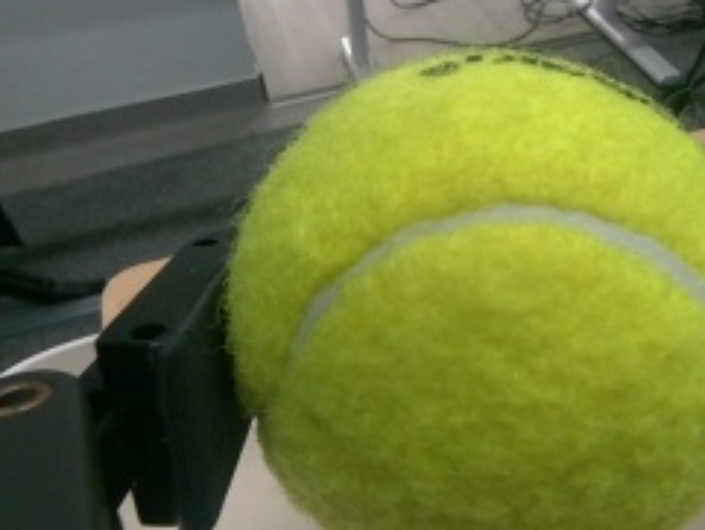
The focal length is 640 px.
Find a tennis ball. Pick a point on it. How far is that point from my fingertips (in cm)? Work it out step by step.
Where the fingertips would meet: at (465, 294), depth ≈ 10.8 cm
Tennis ball: at (501, 300), depth ≈ 6.5 cm
Ahead = object depth − fingertip depth = 6.5 − 10.8 = -4.3 cm
Right of the fingertips ≈ 0.2 cm
Down from the fingertips ≈ 0.2 cm
Distance = √(ahead² + right² + down²) = √((-4.3)² + 0.2² + 0.2²) = 4.3 cm
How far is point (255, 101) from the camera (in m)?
1.725
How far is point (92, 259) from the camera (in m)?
1.370
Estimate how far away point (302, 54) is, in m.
1.895
